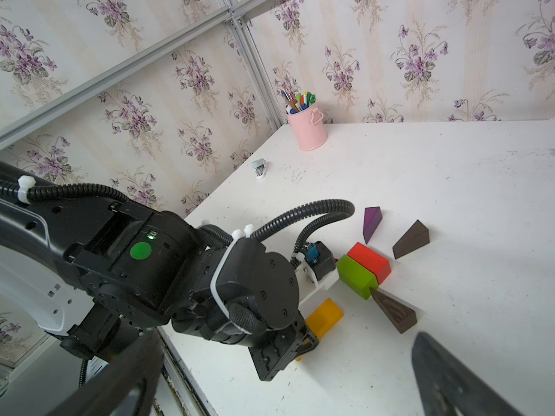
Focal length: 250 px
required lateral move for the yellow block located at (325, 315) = Right.
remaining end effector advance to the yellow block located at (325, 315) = 0.208 m.
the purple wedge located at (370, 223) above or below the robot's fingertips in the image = Above.
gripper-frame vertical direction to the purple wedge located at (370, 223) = Down.
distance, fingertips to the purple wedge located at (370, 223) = 0.383 m.
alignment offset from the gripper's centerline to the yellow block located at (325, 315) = 0.066 m right / 0.224 m down.
